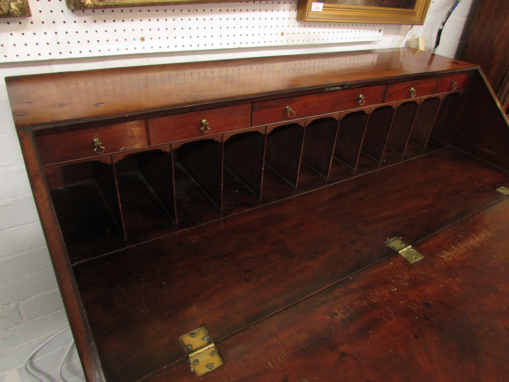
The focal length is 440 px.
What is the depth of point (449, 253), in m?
0.872
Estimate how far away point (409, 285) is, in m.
0.796
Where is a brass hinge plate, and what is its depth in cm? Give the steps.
Location: (201, 351)
Edge pixels: (191, 331), (210, 370)
Size in pixels = √((210 − 191)² + (370 − 331)²) = 43 px
Actual size ≈ 6.6 cm
Depth = focal length × actual size ÷ size in pixels = 440 × 6.6 ÷ 43 = 67.5 cm
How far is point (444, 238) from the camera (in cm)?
91.3
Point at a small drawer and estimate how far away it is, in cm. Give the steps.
Location: (315, 104)
Edge pixels: (253, 115), (384, 91)
Size in pixels = √((384 − 253)² + (115 − 91)²) = 133 px
Actual size ≈ 28.3 cm
Depth = focal length × actual size ÷ size in pixels = 440 × 28.3 ÷ 133 = 93.6 cm
